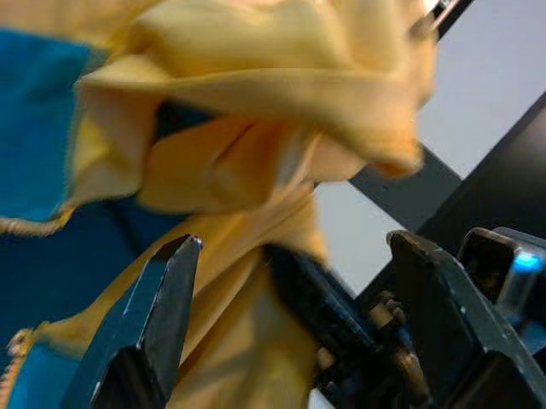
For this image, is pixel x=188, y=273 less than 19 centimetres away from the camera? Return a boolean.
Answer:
true
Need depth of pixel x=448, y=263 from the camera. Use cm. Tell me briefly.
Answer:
The range from the camera to pixel x=448, y=263 is 8.3 centimetres.
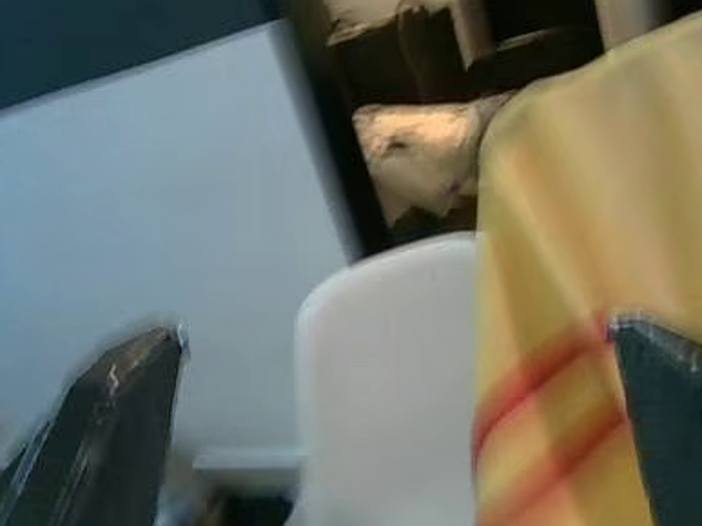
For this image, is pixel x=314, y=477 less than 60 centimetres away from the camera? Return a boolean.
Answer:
false
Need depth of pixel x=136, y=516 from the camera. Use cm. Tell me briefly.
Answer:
The range from the camera to pixel x=136, y=516 is 8.5 centimetres.
